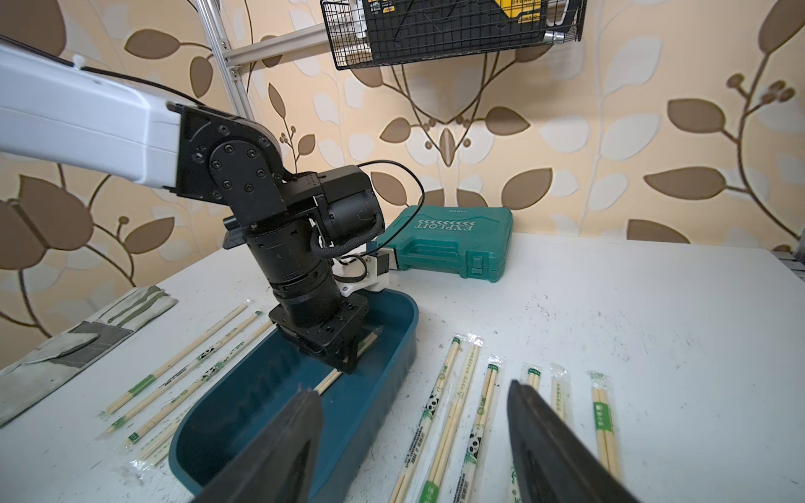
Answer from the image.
Horizontal move in the image needed to bring the green tool case @ (x=454, y=239) to the smooth plastic tray @ (x=230, y=414): left.
Gripper direction (vertical, image) to get closer to the smooth plastic tray @ (x=230, y=414): down.
the on-screen vertical direction for getting the green tool case @ (x=454, y=239) to the smooth plastic tray @ (x=230, y=414) is down
In distance from the camera, the green tool case @ (x=454, y=239) compared with the smooth plastic tray @ (x=230, y=414) is farther.
